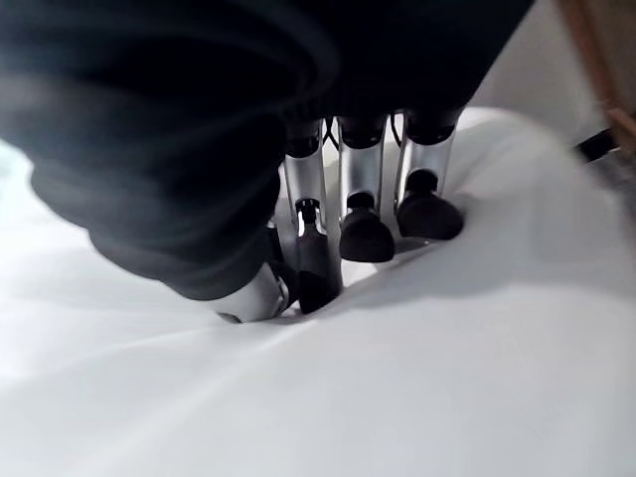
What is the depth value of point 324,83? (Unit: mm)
68 mm
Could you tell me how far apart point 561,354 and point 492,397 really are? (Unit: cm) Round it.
3 cm
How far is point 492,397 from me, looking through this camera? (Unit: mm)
113 mm
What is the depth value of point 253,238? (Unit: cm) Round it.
9 cm
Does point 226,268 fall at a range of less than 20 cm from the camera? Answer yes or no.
yes
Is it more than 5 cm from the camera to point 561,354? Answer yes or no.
yes
